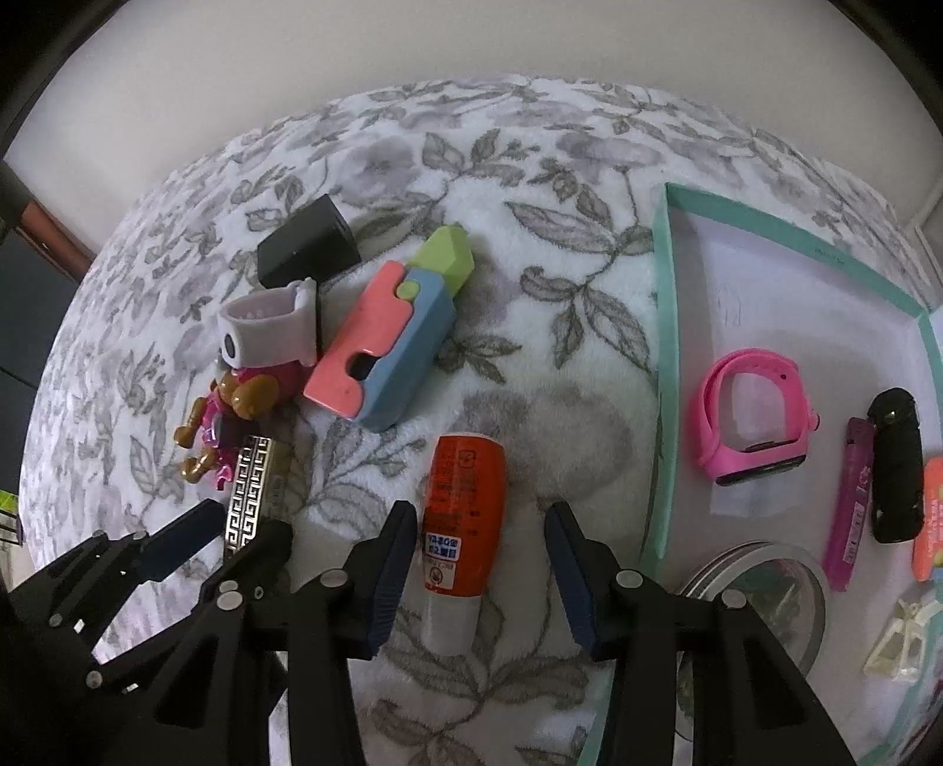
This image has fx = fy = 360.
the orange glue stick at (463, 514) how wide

2.4 centimeters

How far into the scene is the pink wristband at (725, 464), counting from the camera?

10.0 centimeters

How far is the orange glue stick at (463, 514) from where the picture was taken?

10.9 centimeters

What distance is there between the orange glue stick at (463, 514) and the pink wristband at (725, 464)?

8.8 centimeters

